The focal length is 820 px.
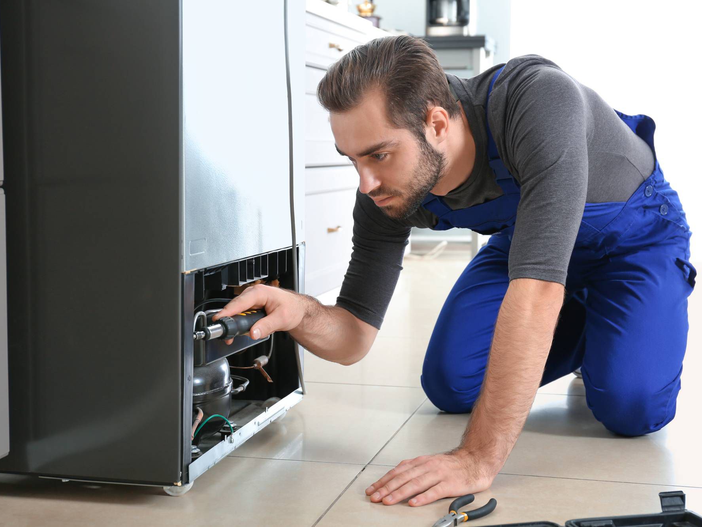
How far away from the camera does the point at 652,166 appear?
154cm

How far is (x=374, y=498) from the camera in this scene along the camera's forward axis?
112cm

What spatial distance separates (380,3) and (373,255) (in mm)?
3612

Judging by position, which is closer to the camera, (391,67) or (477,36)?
(391,67)

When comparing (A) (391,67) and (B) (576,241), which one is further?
(B) (576,241)

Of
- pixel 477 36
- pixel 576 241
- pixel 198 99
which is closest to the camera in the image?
pixel 198 99

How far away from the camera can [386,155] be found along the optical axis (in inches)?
47.1

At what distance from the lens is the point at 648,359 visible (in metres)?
1.45

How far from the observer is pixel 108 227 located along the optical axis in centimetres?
108

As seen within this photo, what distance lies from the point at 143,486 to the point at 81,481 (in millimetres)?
92

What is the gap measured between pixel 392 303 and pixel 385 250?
1.40m

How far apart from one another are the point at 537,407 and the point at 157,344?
33.4 inches

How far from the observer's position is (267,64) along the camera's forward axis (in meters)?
1.30

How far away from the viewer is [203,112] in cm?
109

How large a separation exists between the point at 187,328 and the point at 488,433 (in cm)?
43

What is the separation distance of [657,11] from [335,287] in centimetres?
251

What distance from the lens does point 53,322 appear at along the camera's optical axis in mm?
1119

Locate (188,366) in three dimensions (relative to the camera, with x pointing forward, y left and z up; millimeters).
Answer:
(1097, 218, -138)

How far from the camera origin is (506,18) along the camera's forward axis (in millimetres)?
4557

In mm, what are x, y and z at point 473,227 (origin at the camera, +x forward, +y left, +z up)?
(1481, -222, 66)

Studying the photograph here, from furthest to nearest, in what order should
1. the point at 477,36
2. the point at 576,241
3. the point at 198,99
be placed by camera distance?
the point at 477,36, the point at 576,241, the point at 198,99

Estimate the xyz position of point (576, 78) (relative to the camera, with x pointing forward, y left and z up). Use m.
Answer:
(4.25, -1.18, 0.97)
